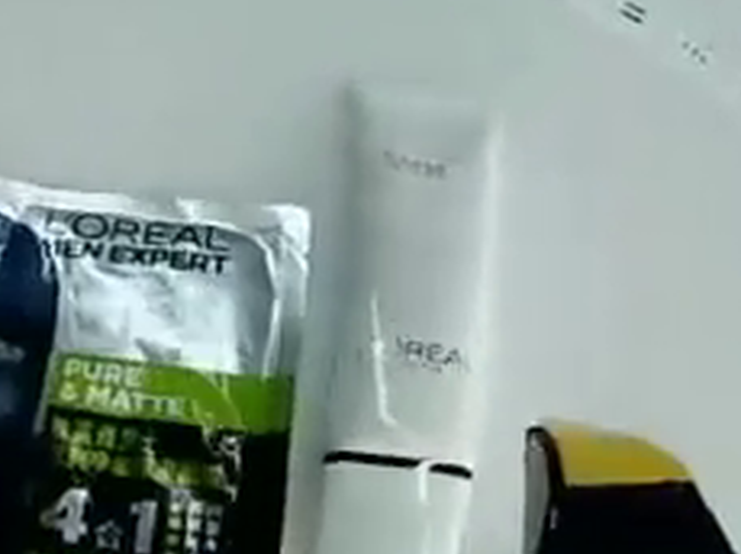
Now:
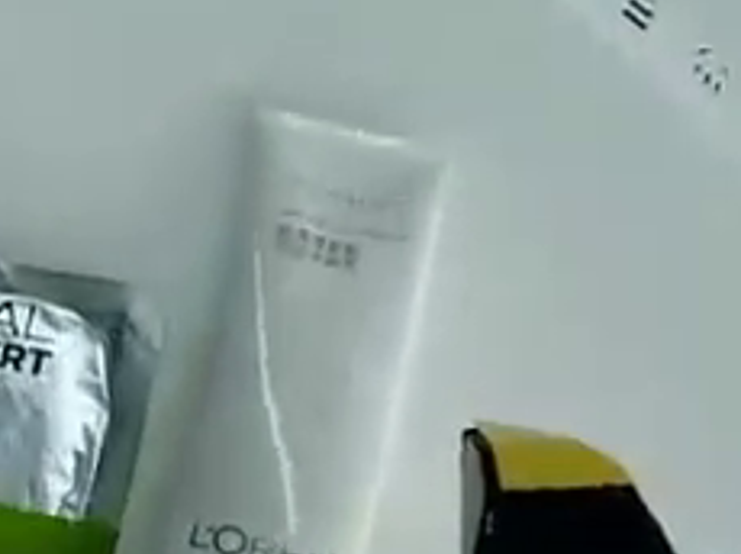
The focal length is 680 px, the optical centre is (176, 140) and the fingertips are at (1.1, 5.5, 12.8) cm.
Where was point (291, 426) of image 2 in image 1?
[418, 277]
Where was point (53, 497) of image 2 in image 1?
[240, 361]
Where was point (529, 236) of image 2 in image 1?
[568, 166]
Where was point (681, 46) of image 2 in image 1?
[671, 33]
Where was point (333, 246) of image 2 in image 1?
[427, 167]
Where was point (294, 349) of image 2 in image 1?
[410, 235]
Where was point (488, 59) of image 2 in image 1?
[520, 50]
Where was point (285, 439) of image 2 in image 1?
[416, 285]
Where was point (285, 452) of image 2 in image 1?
[417, 296]
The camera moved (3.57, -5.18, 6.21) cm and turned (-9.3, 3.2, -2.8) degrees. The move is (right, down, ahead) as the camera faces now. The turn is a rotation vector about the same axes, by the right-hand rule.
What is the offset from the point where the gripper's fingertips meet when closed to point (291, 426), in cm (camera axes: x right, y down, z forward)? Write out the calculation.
Same point in image 1: (418, 277)
Lens distortion: noticeable, but triangulation still works here
With the camera's turn undone = (418, 277) rotated by (9.3, -3.2, 2.8) degrees = (368, 174)
Disparity in y = 174 - 426 = -252 px
Pixels from centre = 174 - 140 = 34 px
Depth = (focal length * move down - pixels from centre * move ahead) / disparity = (680 * (-5.18) - 34 * 6.21) / (-252) = (-3522.4 - 211.14) / (-252) = -3733.54 / (-252) = 14.8 cm
Right of the camera: about 2.7 cm
Down from the camera: about 6.7 cm
From the fingertips = (right, down, depth) - fingertips = (2.7, 6.7, 14.8) - (1.1, 5.5, 12.8) = (1.6, 1.2, 2.0) cm
Between the fingers? no
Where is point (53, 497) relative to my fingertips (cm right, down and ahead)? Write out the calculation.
Same point in image 1: (240, 361)
Lens distortion: too large to triangulate
Estimated depth: about 14.7 cm
Right of the camera: about -3.0 cm
Down from the camera: about 8.7 cm
From the fingertips = (right, down, depth) - fingertips = (-3.0, 8.7, 14.7) - (1.1, 5.5, 12.8) = (-4.1, 3.2, 1.9) cm
Between the fingers? no
